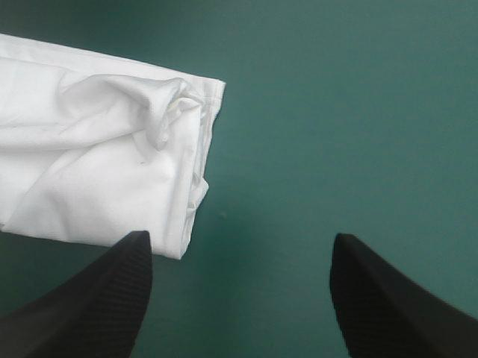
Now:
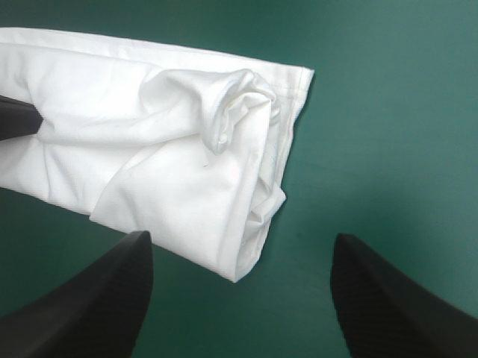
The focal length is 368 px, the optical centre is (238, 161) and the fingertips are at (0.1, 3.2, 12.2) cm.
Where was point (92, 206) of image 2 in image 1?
[6, 216]
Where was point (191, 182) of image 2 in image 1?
[130, 178]
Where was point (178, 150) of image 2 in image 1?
[112, 150]
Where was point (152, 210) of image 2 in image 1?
[90, 208]
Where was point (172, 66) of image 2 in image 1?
[92, 73]
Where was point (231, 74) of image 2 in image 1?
[169, 81]
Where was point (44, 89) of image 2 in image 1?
out of view
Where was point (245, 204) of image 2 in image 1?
[185, 192]
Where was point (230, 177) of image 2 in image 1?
[167, 171]
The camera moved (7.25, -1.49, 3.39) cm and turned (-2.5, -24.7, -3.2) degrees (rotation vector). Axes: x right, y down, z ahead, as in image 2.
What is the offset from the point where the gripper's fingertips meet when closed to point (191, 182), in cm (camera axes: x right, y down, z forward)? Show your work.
Same point in image 1: (130, 178)
Lens distortion: small
Without the rotation = (130, 178) rotated by (2.5, 24.7, 3.2) degrees = (292, 160)
Parallax in x = 292 - 191 = 101 px
Pixels from centre = 292 - 238 = 54 px
Depth = (focal length * move right - pixels from centre * move ahead) / parallax = (368 * 7.25 - 54 * 3.39) / 101 = (2668 - 183.06) / 101 = 2484.94 / 101 = 24.6 cm
Right of the camera = (x - centre x) * depth / focal length = (191 - 238) * 24.6 / 368 = -3.1 cm
Down from the camera = (y - centre y) * depth / focal length = (182 - 161) * 24.6 / 368 = 1.4 cm
Offset = (right, down, depth) - fingertips = (-3.1, 1.4, 24.6) - (0.1, 3.2, 12.2) = (-3.2, -1.8, 12.4) cm
Would closing now pinch that exact spot? no
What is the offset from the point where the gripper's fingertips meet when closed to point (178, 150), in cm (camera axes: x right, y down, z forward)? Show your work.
Same point in image 1: (112, 150)
Lens distortion: small
Without the rotation = (112, 150) rotated by (2.5, 24.7, 3.2) degrees = (276, 132)
Parallax in x = 276 - 178 = 98 px
Pixels from centre = 276 - 238 = 38 px
Depth = (focal length * move right - pixels from centre * move ahead) / parallax = (368 * 7.25 - 38 * 3.39) / 98 = (2668 - 128.82) / 98 = 2539.18 / 98 = 25.9 cm
Right of the camera = (x - centre x) * depth / focal length = (178 - 238) * 25.9 / 368 = -4.2 cm
Down from the camera = (y - centre y) * depth / focal length = (150 - 161) * 25.9 / 368 = -0.8 cm
Offset = (right, down, depth) - fingertips = (-4.2, -0.8, 25.9) - (0.1, 3.2, 12.2) = (-4.3, -4.0, 13.7) cm
Would closing now pinch that exact spot? no
